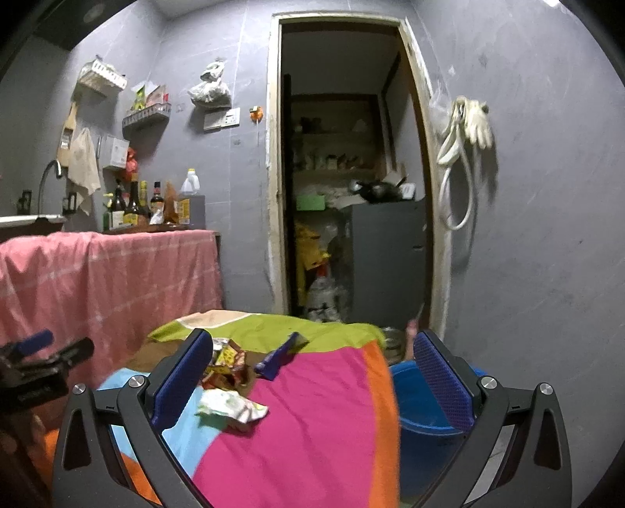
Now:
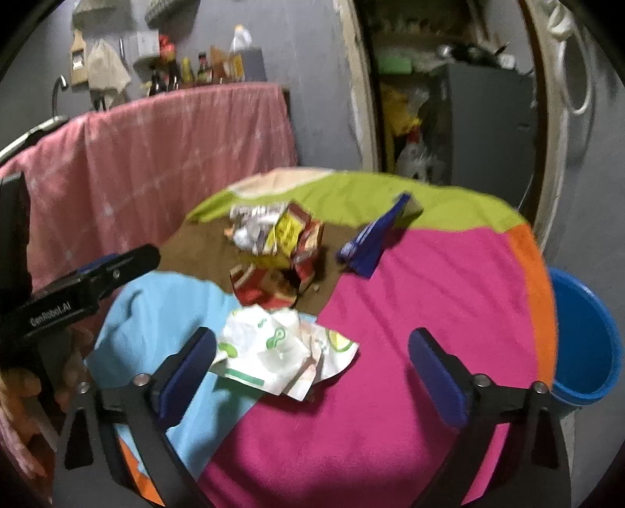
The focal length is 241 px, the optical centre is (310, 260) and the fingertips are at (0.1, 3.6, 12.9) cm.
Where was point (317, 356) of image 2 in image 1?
[249, 407]
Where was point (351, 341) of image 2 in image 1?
[264, 406]
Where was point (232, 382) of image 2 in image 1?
[210, 416]
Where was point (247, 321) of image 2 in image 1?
[214, 394]
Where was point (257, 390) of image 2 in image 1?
[224, 419]
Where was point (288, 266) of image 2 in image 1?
[229, 373]
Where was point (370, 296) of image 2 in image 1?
[273, 388]
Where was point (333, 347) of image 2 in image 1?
[255, 407]
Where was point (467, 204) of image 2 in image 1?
[339, 333]
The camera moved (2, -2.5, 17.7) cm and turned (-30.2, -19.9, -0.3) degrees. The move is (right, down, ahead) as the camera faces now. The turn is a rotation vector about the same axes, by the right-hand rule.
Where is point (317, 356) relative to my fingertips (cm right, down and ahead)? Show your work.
In image 1: (249, 407)
Lens distortion: too large to triangulate
Depth: about 12.1 cm
Right of the camera: about 0.4 cm
Down from the camera: about 5.1 cm
Offset = (right, down, depth) - fingertips = (0.4, 5.1, 12.1) - (0.1, 3.6, 12.9) = (0.3, 1.5, -0.8) cm
If I closed now, would that point be between the fingertips? maybe
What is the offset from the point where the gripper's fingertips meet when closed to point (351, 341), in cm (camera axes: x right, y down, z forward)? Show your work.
In image 1: (264, 406)
Lens distortion: too large to triangulate
Depth: about 14.6 cm
Right of the camera: about 2.6 cm
Down from the camera: about 5.1 cm
Offset = (right, down, depth) - fingertips = (2.6, 5.1, 14.6) - (0.1, 3.6, 12.9) = (2.5, 1.5, 1.7) cm
If I closed now, would that point be between the fingertips? no
